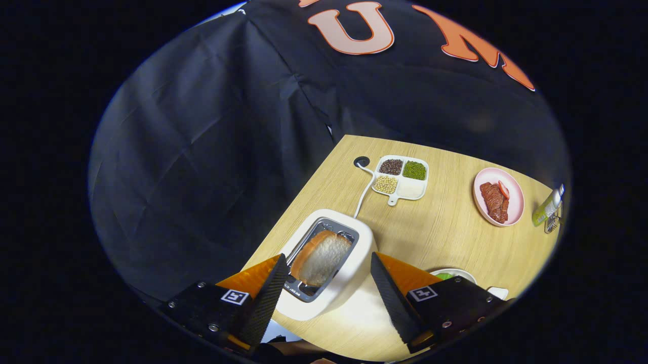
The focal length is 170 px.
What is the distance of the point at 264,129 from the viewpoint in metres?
0.80

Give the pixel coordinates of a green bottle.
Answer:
(548, 205)

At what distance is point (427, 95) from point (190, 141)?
0.98m

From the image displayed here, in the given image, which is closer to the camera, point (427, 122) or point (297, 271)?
point (297, 271)

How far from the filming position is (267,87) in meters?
0.66

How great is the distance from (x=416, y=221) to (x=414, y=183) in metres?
0.12

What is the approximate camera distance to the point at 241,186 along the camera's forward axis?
790mm

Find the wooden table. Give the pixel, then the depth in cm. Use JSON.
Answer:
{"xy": [445, 237], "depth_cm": 30.7}

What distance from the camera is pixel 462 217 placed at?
1.034ft

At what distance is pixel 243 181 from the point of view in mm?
795

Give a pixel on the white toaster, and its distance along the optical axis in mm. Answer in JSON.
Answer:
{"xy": [349, 280], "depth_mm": 197}

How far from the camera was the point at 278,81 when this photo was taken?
0.65 m

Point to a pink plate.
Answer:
(498, 196)

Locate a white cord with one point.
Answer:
(365, 189)

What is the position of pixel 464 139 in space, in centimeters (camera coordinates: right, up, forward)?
(49.9, 20.5, 43.1)

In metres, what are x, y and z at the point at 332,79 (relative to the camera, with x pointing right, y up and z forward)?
(0.020, 0.581, 0.614)

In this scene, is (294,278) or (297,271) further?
(294,278)

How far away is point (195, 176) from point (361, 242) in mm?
780

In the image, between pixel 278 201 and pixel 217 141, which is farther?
pixel 278 201

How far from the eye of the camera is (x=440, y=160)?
0.45 m

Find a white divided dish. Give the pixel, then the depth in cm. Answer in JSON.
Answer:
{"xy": [401, 178], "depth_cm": 44.3}

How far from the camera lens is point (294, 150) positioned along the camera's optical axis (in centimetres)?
88.4

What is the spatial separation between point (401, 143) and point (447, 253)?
45.9cm
